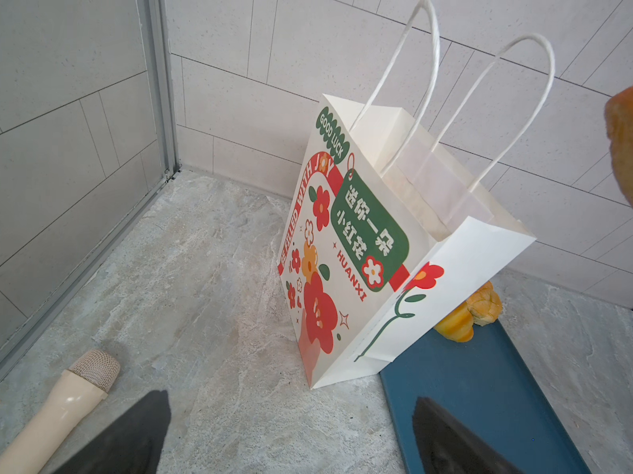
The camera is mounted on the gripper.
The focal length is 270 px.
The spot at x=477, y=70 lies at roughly 478 mm from the camera.
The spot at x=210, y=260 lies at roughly 451 mm from the camera.
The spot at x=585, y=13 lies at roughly 441 mm from the camera.
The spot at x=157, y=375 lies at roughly 310 mm from the camera.
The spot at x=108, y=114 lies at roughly 403 mm from the camera.
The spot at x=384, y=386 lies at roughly 395 mm from the camera.
